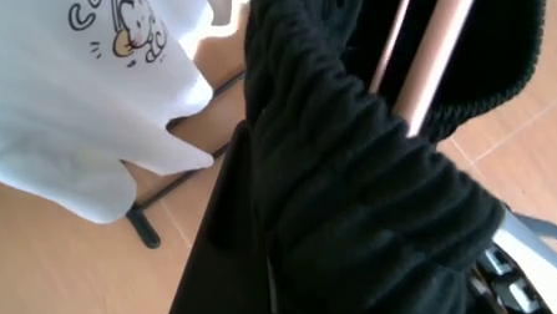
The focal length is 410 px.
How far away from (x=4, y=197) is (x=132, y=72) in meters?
1.054

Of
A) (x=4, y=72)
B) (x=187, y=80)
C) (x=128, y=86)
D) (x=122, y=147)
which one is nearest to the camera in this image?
(x=4, y=72)

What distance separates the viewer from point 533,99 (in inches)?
49.67

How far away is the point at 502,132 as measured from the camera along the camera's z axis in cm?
125.1

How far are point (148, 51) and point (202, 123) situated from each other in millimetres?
702

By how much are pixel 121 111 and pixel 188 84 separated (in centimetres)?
33.3

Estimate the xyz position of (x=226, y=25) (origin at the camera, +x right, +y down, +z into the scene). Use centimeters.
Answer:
(-16.7, -42.6, 129.1)

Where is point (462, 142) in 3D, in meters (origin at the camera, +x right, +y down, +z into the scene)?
(0.556, -0.045, 1.252)

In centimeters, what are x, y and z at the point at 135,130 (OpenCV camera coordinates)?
(-18.5, -3.5, 51.6)

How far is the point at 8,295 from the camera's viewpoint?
128.3 centimetres

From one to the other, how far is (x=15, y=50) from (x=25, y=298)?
126.2 cm

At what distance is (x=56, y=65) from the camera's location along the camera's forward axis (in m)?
0.374

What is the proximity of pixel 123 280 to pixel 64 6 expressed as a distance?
105.5 centimetres

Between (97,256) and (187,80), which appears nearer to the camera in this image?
(187,80)

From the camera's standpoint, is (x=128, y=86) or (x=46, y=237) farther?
(x=46, y=237)

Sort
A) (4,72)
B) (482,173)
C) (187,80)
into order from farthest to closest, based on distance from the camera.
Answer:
(482,173) → (187,80) → (4,72)

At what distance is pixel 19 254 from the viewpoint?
129.9cm

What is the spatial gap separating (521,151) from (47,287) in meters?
1.530

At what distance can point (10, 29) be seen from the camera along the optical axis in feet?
1.029

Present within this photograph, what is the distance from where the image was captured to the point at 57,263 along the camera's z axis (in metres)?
1.286

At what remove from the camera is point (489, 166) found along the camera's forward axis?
1237 mm

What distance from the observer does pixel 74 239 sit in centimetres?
129.3

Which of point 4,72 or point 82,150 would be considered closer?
point 4,72
